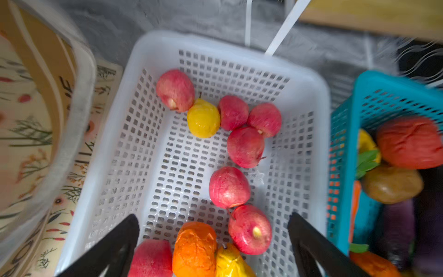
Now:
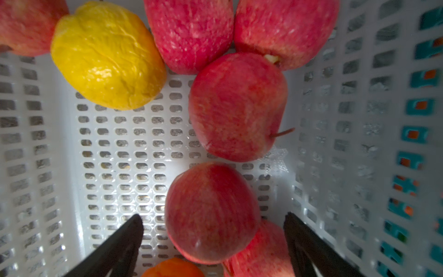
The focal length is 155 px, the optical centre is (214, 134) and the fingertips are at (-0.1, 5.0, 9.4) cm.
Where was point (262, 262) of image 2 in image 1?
[249, 213]
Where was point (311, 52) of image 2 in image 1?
[273, 132]
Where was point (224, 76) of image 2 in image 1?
[244, 133]
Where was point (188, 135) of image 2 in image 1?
[218, 157]
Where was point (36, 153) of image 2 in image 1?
[152, 147]
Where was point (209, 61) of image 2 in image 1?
[237, 127]
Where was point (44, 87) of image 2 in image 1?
[163, 121]
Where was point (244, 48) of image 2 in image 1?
[251, 126]
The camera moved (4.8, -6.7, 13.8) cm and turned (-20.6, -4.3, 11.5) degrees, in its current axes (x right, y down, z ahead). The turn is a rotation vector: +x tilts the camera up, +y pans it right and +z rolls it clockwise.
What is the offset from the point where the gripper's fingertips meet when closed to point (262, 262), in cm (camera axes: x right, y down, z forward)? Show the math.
In image 1: (249, 213)
Lens distortion: small
Corrected for the turn = (249, 213) rotated by (20.6, 4.3, -11.5) degrees = (266, 144)
Parallax in y = 144 − 262 = -118 px
Pixels from centre = 144 − 134 = 10 px
Depth = (focal length × move down − pixels from centre × move ahead) / parallax = (155 × (-6.7) − 10 × 13.8) / (-118) = (-1038.5 − 138) / (-118) = -1176.5 / (-118) = 10.0 cm
Right of the camera ≈ 3.1 cm
Down from the camera ≈ 7.8 cm
From the fingertips = (right, down, depth) − fingertips = (3.1, 7.8, 10.0) − (-0.1, 5.0, 9.4) = (3.2, 2.8, 0.6) cm
Between the fingers? no
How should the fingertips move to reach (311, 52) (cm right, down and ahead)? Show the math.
In image 1: (273, 132)
Lens distortion: small
Corrected for the turn = (273, 132) rotated by (20.6, 4.3, -11.5) degrees = (285, 58)
Parallax in x = 285 − 311 = -26 px
Pixels from centre = 285 − 214 = 71 px
Depth = (focal length × move right − pixels from centre × move ahead) / parallax = (155 × 4.8 − 71 × 13.8) / (-26) = (744 − 979.8) / (-26) = -235.8 / (-26) = 9.1 cm
Right of the camera ≈ 5.7 cm
Down from the camera ≈ -4.5 cm
From the fingertips = (right, down, depth) − fingertips = (5.7, -4.5, 9.1) − (-0.1, 5.0, 9.4) = (5.8, -9.5, -0.3) cm
Between the fingers? no
